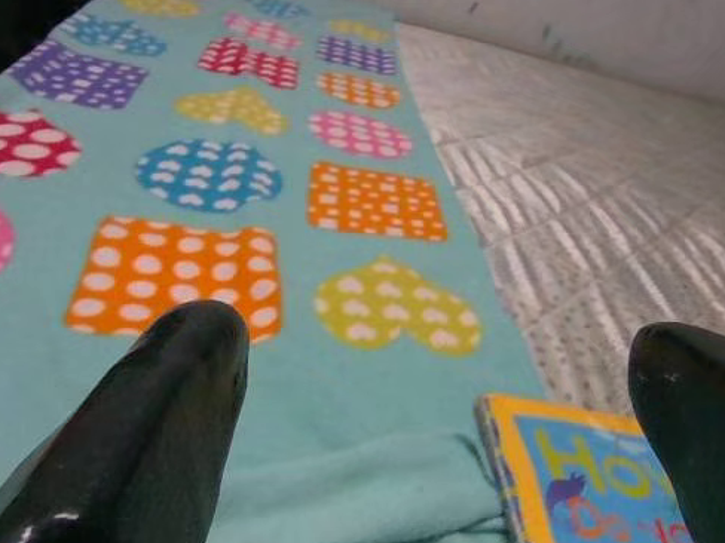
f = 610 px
Tell me how far into the scene pixel [39, 82] sits, measured from the camera.
0.639 m
Tell me how far into the scene pixel [147, 303] sits, measured from the camera.
0.405 m
Tell me how far into the scene pixel [21, 272] sits, measured from the camera.
0.405 m
Tell me how far into the scene pixel [719, 377] sits, measured from the camera.
0.074 m
Tell me how far into the scene pixel [424, 172] sits, measured from the camera.
0.682 m
Tell me how far into the scene pixel [644, 137] sits, measured from the camera.
1.037 m
Measure the straight-line distance from pixel [147, 303] to pixel [39, 82].
0.364 m
How far from the camera would you say pixel [476, 488] is?
0.314 m
